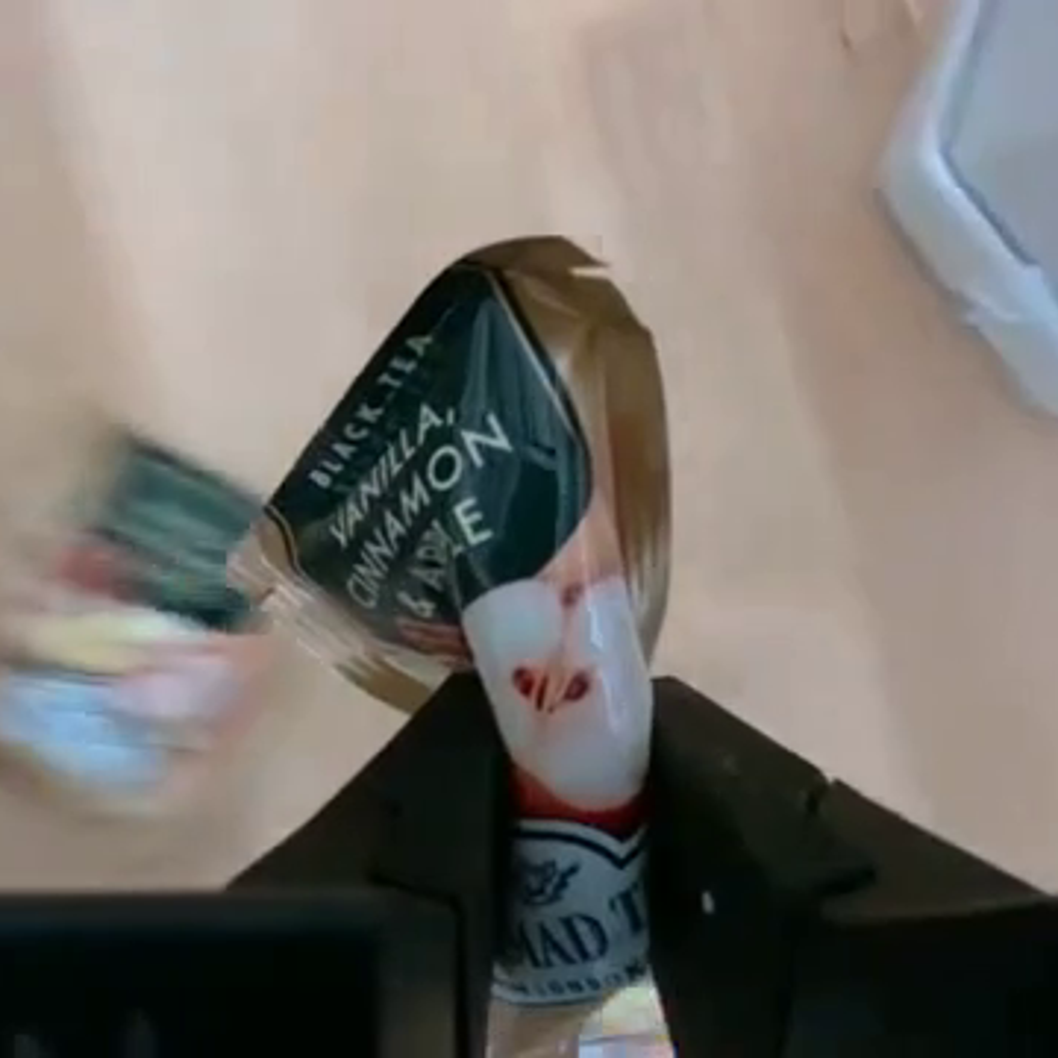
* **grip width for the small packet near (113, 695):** 5.5 centimeters
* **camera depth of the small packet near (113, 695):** 19.2 centimeters
